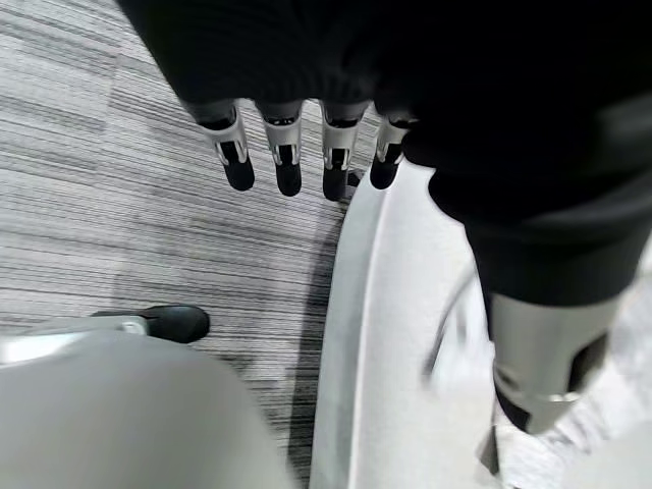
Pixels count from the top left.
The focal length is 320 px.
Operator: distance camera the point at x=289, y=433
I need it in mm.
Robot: 681 millimeters
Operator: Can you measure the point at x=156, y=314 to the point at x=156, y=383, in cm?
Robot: 40.5 centimeters
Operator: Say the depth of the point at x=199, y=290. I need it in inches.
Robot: 24.1 inches
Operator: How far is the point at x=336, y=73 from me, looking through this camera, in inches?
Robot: 2.8 inches
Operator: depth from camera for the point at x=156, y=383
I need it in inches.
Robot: 7.9 inches
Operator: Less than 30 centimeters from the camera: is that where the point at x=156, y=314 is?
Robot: No
